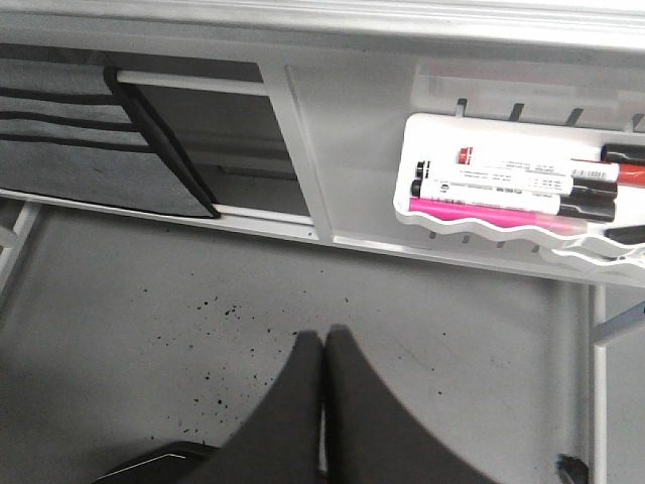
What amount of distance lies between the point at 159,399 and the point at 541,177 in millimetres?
901

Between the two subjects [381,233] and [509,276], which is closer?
[381,233]

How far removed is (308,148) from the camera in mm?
455

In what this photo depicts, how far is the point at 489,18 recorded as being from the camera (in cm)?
24.7

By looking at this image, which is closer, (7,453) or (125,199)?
(125,199)

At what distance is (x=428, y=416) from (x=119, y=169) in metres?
0.71

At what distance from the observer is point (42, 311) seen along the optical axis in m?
1.12

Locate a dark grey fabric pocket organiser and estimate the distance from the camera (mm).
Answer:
(91, 141), 514 mm

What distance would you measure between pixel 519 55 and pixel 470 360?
809 millimetres

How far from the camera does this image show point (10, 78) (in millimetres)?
441

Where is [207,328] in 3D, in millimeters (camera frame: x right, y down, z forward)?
(-255, 206, 1054)

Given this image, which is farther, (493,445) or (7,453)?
(7,453)

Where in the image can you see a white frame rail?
(253, 217)

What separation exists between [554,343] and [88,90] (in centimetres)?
90.6

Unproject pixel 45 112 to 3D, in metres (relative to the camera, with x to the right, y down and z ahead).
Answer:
(-0.270, -0.114, 0.479)

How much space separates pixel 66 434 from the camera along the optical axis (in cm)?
101.6

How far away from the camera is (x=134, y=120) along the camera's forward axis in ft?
1.51

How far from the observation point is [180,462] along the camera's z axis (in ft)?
2.85

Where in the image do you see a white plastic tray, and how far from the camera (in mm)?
(484, 223), 352 mm

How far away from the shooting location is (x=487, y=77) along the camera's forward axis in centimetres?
32.5
